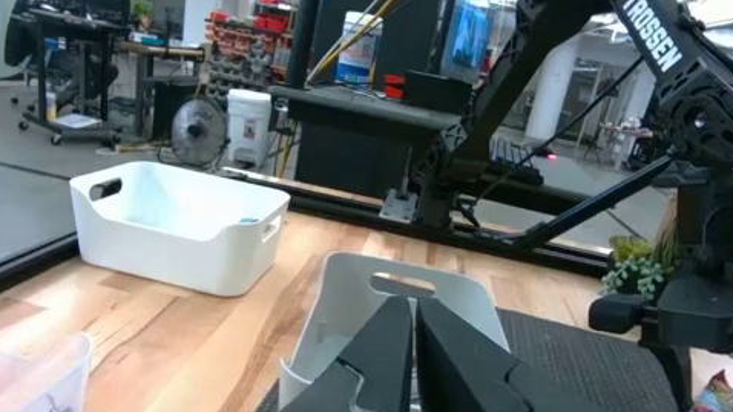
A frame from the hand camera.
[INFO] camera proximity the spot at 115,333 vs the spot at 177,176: the spot at 115,333
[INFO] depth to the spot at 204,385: 0.436 metres
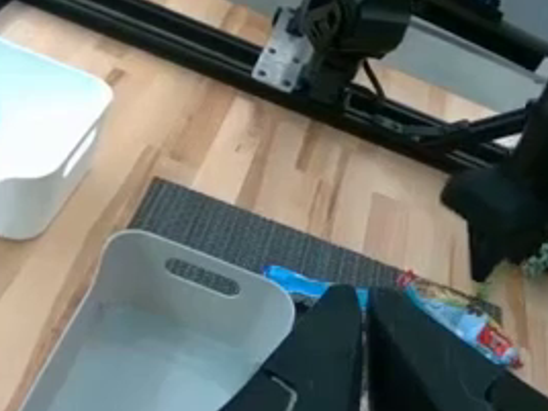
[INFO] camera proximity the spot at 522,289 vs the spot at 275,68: the spot at 522,289
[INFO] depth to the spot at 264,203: 0.843 metres
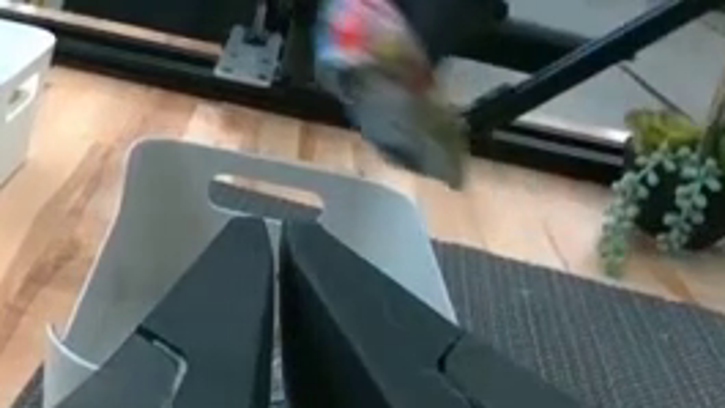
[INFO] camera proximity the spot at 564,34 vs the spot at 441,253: the spot at 441,253
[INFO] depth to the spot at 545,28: 1.096 metres
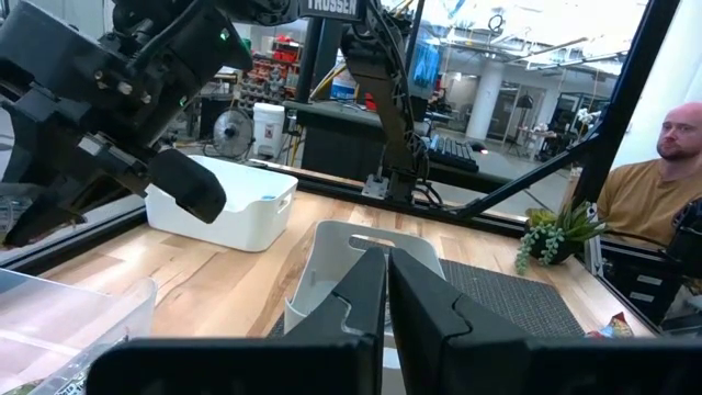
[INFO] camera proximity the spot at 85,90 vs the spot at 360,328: the spot at 360,328
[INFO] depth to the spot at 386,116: 0.701 metres
